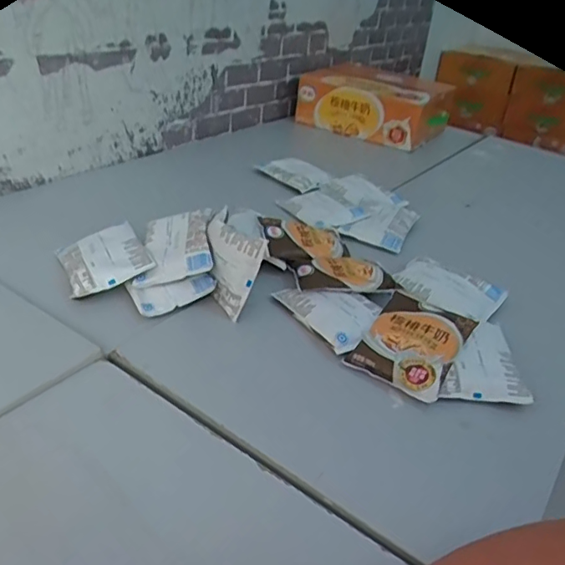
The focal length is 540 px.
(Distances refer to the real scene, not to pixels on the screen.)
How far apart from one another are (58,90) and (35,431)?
1.928 feet

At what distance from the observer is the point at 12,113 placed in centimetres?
78.3

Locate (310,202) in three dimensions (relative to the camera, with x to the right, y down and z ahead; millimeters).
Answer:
(45, -128, 864)

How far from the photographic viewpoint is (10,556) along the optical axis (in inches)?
13.93

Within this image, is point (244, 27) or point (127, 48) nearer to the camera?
point (127, 48)

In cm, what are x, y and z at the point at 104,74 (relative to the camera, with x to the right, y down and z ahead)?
(-29.2, -34.1, 88.4)

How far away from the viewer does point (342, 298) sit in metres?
0.621

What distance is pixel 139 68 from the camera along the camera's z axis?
94.0 cm

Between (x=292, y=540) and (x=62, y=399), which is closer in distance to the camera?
(x=292, y=540)

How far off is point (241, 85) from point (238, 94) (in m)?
0.020

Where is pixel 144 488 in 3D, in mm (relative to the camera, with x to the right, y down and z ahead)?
(-106, 158, 414)

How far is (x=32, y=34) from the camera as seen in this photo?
0.760 metres

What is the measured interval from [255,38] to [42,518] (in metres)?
1.054

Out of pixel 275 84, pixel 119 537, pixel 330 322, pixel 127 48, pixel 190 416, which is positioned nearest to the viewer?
pixel 119 537

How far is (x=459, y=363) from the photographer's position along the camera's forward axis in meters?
0.543

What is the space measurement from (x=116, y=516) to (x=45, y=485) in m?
0.059

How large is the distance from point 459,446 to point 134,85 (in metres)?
0.787

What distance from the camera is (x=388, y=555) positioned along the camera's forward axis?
387 millimetres

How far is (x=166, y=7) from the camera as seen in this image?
3.063 feet

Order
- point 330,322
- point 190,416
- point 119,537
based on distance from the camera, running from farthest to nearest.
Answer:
point 330,322 > point 190,416 > point 119,537

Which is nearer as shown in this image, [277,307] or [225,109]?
[277,307]

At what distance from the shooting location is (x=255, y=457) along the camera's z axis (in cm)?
44.7

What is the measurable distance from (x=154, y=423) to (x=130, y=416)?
0.022 m
